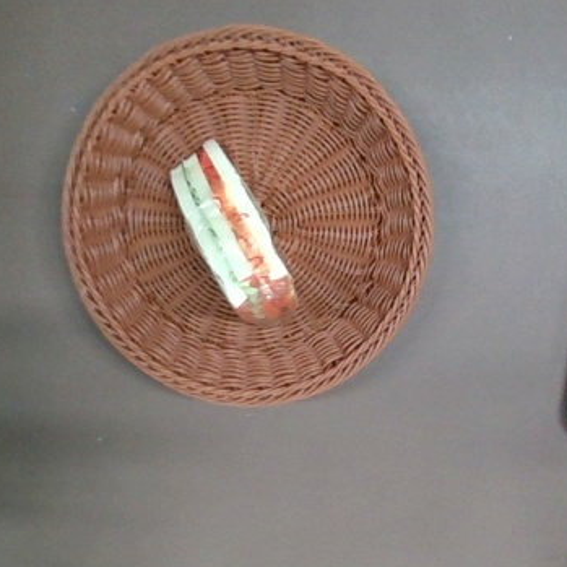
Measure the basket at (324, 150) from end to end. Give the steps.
Real size ≈ 29.6 cm
Edge pixels: (247, 26), (247, 405)
Size in the image = 405 - 26 = 379 px
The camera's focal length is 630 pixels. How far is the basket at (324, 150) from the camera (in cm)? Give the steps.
Depth = focal length * real size / size in the image = 630 * 29.6 / 379 = 49.2 cm
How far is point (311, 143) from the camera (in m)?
0.526
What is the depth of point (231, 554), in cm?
62.6
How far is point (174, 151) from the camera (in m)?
0.518
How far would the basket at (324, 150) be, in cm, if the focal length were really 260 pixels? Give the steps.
Depth = focal length * real size / size in the image = 260 * 29.6 / 379 = 20.3 cm
